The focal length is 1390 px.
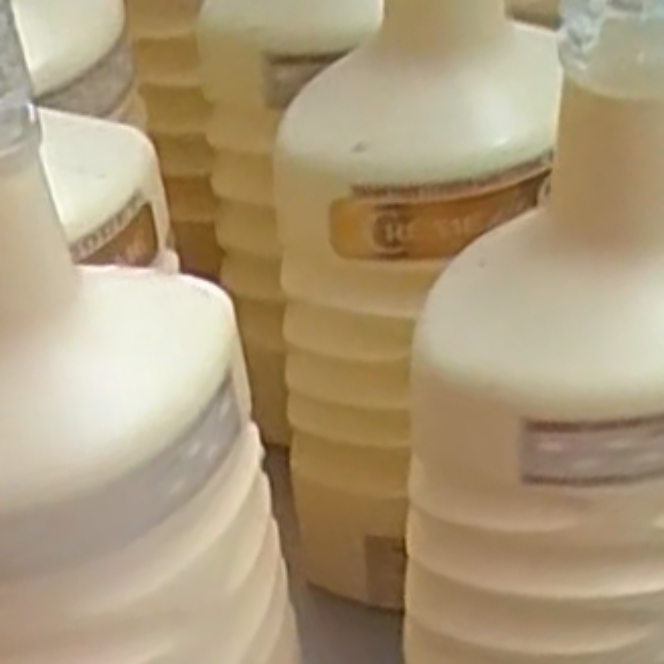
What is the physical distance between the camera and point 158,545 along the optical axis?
29.7 cm

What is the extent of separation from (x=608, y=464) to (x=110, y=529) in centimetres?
10.5

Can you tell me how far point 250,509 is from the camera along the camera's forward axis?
330mm

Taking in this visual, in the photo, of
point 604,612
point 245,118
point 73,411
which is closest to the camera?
point 73,411

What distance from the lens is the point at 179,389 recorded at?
0.290 metres

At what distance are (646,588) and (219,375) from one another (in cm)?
10.9

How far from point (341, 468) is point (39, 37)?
6.12 inches

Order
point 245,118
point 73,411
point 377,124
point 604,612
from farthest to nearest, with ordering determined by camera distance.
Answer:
point 245,118 → point 377,124 → point 604,612 → point 73,411

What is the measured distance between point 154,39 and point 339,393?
0.162m

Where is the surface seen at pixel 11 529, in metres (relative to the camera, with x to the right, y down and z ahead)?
(-0.065, 0.040, 0.278)

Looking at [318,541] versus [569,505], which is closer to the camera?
[569,505]

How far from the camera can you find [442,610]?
33.4 cm

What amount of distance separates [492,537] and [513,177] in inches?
3.85

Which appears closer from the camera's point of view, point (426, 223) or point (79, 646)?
point (79, 646)

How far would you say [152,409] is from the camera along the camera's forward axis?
28.6 cm

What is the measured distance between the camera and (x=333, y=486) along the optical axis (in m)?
0.435

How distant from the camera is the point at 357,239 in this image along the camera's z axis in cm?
36.9

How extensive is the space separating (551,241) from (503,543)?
6.9 centimetres

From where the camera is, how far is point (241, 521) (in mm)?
322

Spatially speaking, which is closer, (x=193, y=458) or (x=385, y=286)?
(x=193, y=458)

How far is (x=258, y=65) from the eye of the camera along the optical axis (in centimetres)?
41.9

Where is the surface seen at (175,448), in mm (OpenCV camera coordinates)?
(-33, 24, 290)

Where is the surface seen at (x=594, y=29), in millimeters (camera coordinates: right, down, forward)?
(50, -57, 267)
